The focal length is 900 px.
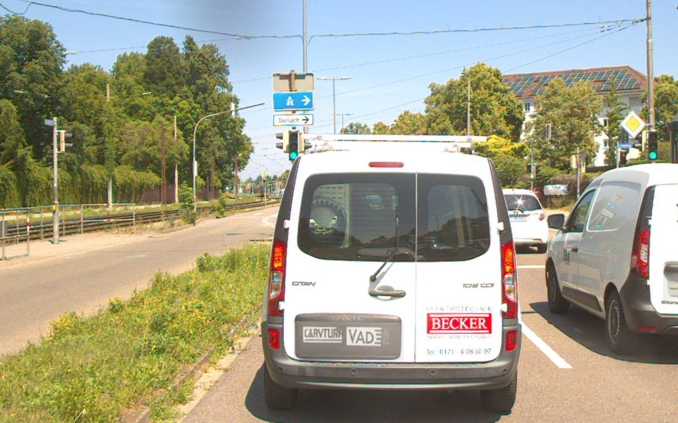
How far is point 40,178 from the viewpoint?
201 feet

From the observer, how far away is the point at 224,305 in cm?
977

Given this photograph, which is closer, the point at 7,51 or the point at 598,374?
the point at 598,374

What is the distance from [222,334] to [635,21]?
1379 inches

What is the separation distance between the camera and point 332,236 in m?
6.03

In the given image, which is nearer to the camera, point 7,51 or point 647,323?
point 647,323

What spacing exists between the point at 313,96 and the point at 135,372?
20153 mm

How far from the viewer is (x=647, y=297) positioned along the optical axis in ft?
25.8

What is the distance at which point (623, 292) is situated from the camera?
324 inches

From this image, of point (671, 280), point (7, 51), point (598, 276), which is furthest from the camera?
point (7, 51)

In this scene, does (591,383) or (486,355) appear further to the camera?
(591,383)

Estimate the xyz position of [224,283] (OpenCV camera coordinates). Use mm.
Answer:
(-1467, 880, 11638)

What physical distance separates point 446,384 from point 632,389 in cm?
211

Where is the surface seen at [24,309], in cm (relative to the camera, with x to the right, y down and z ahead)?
(-409, 121, 1198)

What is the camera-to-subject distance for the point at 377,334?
18.3ft

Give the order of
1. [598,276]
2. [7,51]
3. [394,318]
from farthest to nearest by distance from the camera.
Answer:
[7,51], [598,276], [394,318]

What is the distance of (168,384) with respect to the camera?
6485 mm

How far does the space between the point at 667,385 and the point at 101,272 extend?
12.8m

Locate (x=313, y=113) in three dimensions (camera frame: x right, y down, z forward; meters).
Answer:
(-0.74, -2.72, 26.15)

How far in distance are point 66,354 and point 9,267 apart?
12.8m

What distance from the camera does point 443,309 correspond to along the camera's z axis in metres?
5.60

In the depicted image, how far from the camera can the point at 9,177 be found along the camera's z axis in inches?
2199

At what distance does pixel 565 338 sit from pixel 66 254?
16.4 meters
